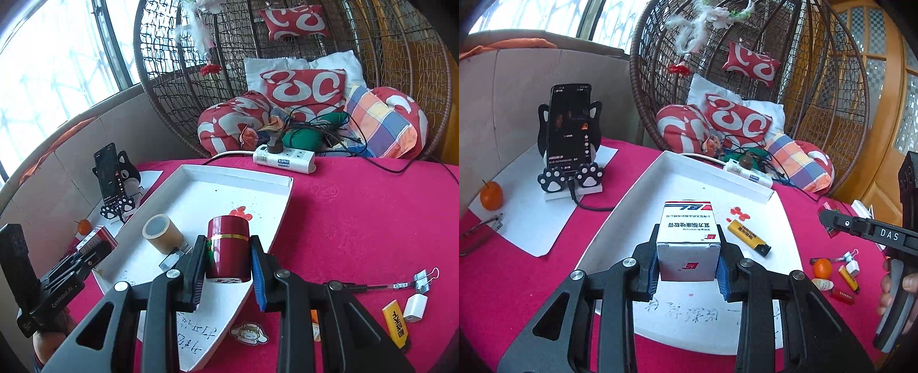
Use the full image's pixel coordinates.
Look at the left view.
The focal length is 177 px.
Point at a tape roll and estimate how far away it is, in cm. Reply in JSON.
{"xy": [162, 234], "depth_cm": 24.1}
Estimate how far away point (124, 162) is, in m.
0.385
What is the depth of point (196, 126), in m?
0.548
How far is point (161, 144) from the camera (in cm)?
70.2
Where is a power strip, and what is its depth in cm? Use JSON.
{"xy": [284, 158], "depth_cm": 32.9}
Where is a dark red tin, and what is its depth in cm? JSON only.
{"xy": [227, 246], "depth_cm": 9.9}
